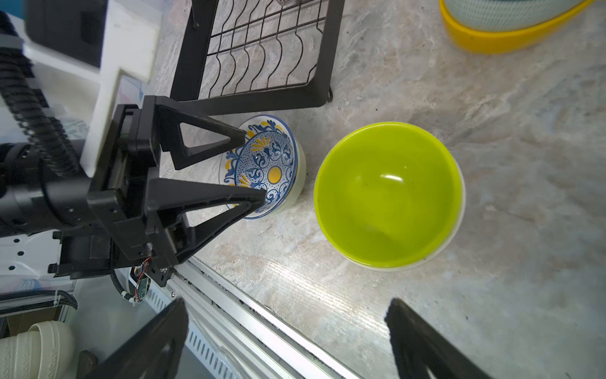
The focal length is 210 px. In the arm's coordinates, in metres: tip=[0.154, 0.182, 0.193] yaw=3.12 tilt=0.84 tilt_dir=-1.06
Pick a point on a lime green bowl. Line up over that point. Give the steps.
Lime green bowl: at (390, 188)
Spot straight below the gripper: (366, 269)
Error right in the image ≈ 0.035 m
Error up in the image ≈ 0.080 m
Image right, in the arm's axes = (cos(yaw), sin(yaw)) = (cos(3.12), sin(3.12)) = (-1.000, 0.022)
Image up, in the arm's axes = (-sin(yaw), cos(yaw)) = (-0.022, -1.000)
Move = error right × image right + error up × image up = 0.035 × (-1.000, 0.022) + 0.080 × (-0.022, -1.000) = (-0.037, -0.079) m
Goal = tip + move = (0.154, 0.182) + (-0.037, -0.079) = (0.117, 0.103) m
Distance to move = √((-0.037)² + (-0.079)²) = 0.087 m
Lined up already (within 0.02 m)? 0.087 ≥ 0.02, so no
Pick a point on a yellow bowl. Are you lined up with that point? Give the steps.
Yellow bowl: at (487, 42)
Spot straight below the gripper: (366, 269)
Error right in the image ≈ 0.125 m
Error up in the image ≈ 0.191 m
Image right, in the arm's axes = (cos(yaw), sin(yaw)) = (cos(3.12), sin(3.12)) = (-1.000, 0.022)
Image up, in the arm's axes = (-sin(yaw), cos(yaw)) = (-0.022, -1.000)
Move = error right × image right + error up × image up = 0.125 × (-1.000, 0.022) + 0.191 × (-0.022, -1.000) = (-0.129, -0.188) m
Goal = tip + move = (0.154, 0.182) + (-0.129, -0.188) = (0.025, -0.006) m
Distance to move = √((-0.129)² + (-0.188)²) = 0.228 m
Lined up (within 0.02 m)? 0.228 ≥ 0.02, so no
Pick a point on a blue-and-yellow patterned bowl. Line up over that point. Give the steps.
Blue-and-yellow patterned bowl: at (266, 163)
Spot straight below the gripper: (366, 269)
Error right in the image ≈ -0.126 m
Error up in the image ≈ 0.132 m
Image right, in the arm's axes = (cos(yaw), sin(yaw)) = (cos(3.12), sin(3.12)) = (-1.000, 0.022)
Image up, in the arm's axes = (-sin(yaw), cos(yaw)) = (-0.022, -1.000)
Move = error right × image right + error up × image up = -0.126 × (-1.000, 0.022) + 0.132 × (-0.022, -1.000) = (0.123, -0.135) m
Goal = tip + move = (0.154, 0.182) + (0.123, -0.135) = (0.277, 0.047) m
Distance to move = √(0.123² + (-0.135)²) = 0.183 m
Lined up already (within 0.02 m)? 0.183 ≥ 0.02, so no
